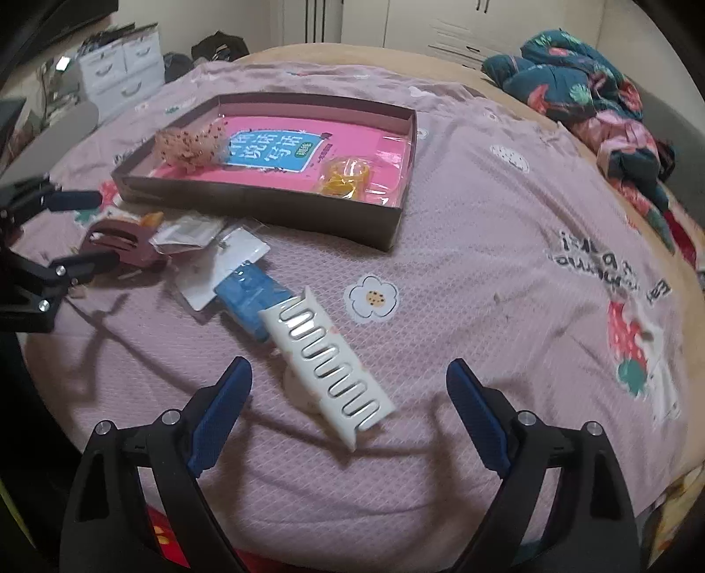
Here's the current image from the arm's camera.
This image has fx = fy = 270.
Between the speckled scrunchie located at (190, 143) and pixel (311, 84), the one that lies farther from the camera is pixel (311, 84).
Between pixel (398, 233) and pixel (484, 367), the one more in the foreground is pixel (484, 367).
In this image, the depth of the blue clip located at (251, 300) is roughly 13.8 centimeters.
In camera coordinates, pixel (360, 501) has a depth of 10.2 centimeters.
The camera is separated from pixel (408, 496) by 10.3 centimeters.
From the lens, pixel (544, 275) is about 18.9 centimeters away.
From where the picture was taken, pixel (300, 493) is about 10.2 centimeters away.
